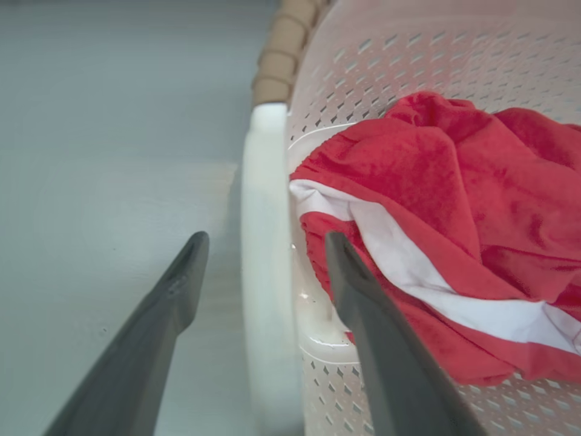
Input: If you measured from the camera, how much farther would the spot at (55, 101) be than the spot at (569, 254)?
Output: The spot at (55, 101) is 2.1 inches farther back.
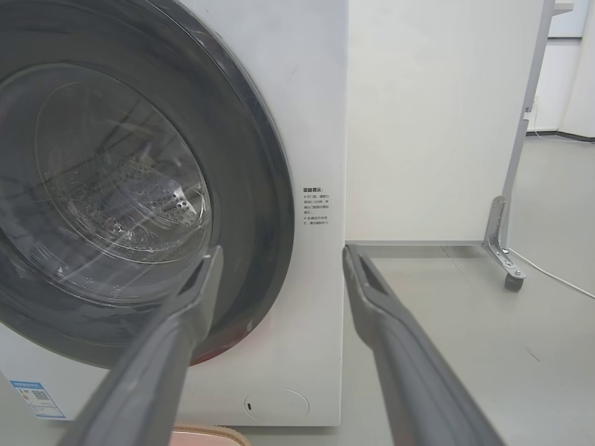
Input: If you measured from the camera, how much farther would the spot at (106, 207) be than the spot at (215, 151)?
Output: The spot at (106, 207) is 3.6 inches farther back.
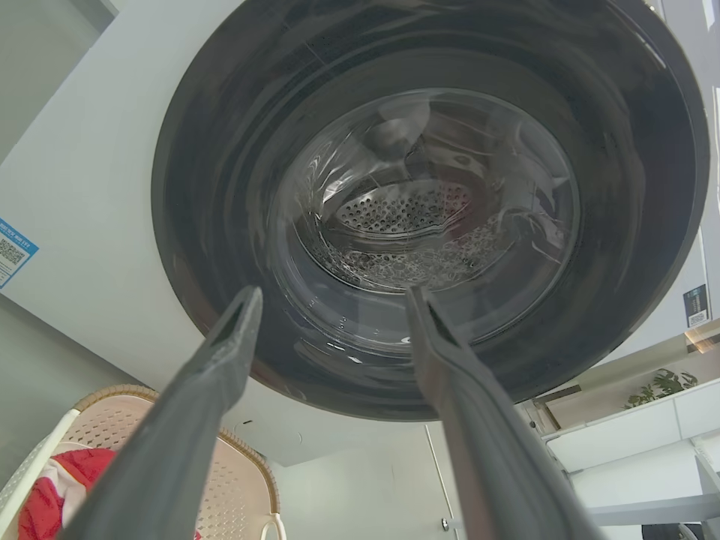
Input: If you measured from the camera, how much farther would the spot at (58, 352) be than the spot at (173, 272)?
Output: The spot at (58, 352) is 2.6 inches farther back.
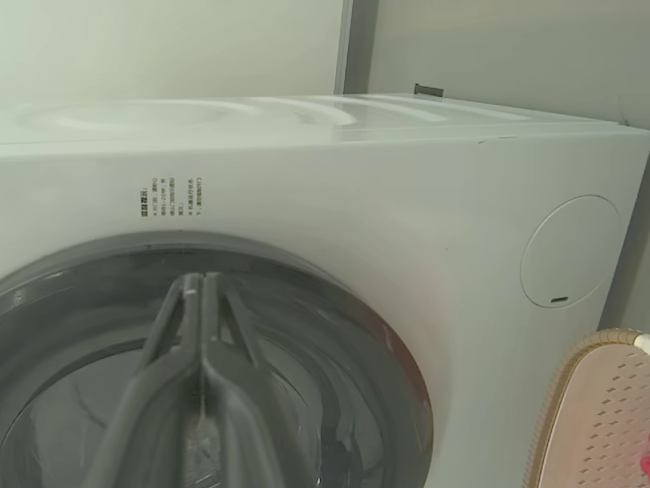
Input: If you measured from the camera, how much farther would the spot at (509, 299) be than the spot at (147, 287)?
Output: The spot at (509, 299) is 5.7 inches farther back.
